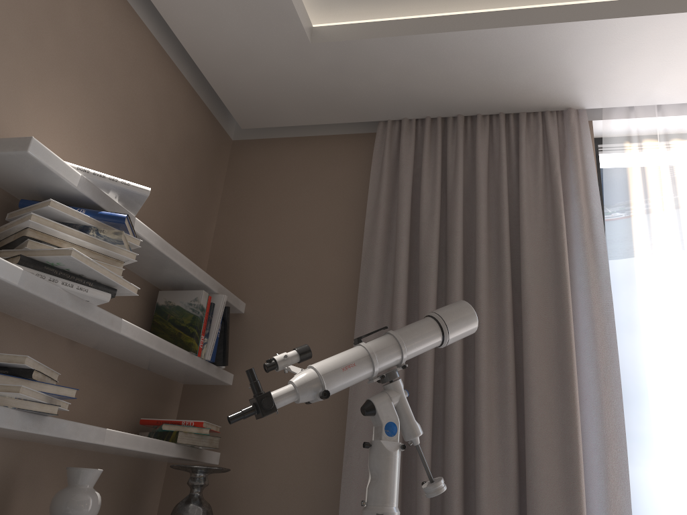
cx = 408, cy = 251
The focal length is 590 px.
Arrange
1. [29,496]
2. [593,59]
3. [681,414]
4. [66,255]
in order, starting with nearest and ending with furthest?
[66,255], [29,496], [681,414], [593,59]

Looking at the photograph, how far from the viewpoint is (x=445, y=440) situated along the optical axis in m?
2.17

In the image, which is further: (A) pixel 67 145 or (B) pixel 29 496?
(A) pixel 67 145

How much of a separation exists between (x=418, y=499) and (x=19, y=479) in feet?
4.09

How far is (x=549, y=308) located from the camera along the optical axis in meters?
2.33

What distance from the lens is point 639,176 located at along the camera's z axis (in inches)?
103

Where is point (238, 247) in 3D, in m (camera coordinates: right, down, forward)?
(-0.82, -0.02, 2.84)

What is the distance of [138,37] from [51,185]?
953 millimetres

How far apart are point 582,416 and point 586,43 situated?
1452 millimetres

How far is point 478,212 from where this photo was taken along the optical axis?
8.34ft

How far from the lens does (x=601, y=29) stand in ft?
7.50

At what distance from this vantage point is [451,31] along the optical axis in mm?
2335

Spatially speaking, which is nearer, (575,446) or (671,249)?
(575,446)

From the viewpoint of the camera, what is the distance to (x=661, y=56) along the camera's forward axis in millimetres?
2400

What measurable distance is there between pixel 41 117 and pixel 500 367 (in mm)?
1781

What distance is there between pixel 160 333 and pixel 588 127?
2.03 metres

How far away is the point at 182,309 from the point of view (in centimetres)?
231

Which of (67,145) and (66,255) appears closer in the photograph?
(66,255)

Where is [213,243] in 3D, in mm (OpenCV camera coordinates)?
(-949, -38, 2876)

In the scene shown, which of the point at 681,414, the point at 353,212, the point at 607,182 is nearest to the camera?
the point at 681,414

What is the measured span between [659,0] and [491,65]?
676 mm

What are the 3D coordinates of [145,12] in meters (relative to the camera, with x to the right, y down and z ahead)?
(-1.06, -0.97, 2.39)

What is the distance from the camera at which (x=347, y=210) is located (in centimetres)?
283
